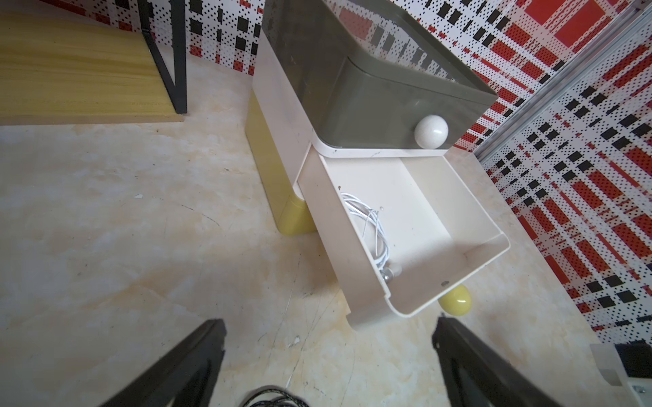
**Question:** Distance the end effector must still advance to draw level with the drawer at pixel (445, 238)? (in cm) Round it. Just the number.
**Answer:** 19

**Question:** The drawer at pixel (445, 238) left of the gripper?
**Answer:** no

